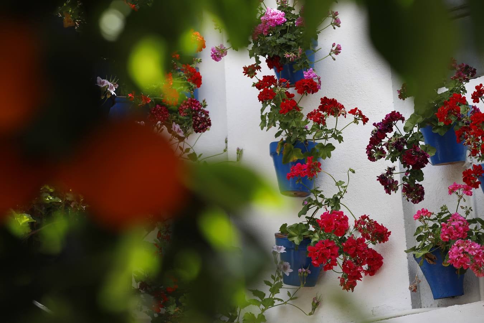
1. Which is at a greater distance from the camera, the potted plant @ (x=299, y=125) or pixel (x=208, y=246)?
potted plant @ (x=299, y=125)
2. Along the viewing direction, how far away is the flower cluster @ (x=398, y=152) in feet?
7.0
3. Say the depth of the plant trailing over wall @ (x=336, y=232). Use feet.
7.0
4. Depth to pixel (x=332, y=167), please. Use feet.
7.8
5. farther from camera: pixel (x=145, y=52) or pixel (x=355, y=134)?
pixel (x=355, y=134)
